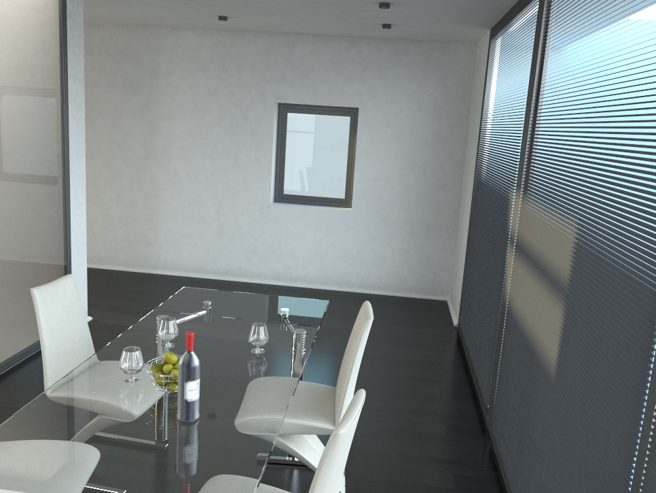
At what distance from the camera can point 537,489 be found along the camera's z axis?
2598mm

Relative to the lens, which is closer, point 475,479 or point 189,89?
point 475,479

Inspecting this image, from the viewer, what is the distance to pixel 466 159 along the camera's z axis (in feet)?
20.0

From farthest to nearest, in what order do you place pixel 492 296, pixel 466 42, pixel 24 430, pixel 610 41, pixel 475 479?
pixel 466 42, pixel 492 296, pixel 475 479, pixel 610 41, pixel 24 430

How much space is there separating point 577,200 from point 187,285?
4.89m

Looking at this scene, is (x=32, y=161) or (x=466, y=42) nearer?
(x=32, y=161)

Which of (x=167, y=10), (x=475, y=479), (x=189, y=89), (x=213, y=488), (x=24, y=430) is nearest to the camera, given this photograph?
(x=213, y=488)

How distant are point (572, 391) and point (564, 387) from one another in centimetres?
11

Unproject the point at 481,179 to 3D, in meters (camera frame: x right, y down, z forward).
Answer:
(1.26, -0.55, 4.96)

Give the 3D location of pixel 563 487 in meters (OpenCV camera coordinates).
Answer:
(0.87, 0.89, 2.24)

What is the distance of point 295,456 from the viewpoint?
2869 mm

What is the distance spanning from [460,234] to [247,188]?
234 centimetres

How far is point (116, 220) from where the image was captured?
6.87 meters

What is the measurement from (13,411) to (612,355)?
3346mm

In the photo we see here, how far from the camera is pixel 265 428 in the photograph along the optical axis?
85.0 inches

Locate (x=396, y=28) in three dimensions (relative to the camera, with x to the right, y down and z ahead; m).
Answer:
(0.62, -1.98, 5.45)

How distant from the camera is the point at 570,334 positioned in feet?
7.58

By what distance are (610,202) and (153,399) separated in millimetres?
1829

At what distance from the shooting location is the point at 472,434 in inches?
147

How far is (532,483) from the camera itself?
2681mm

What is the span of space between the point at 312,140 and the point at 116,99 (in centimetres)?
219

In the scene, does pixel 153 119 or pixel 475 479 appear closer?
pixel 475 479

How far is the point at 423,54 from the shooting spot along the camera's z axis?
6.15m
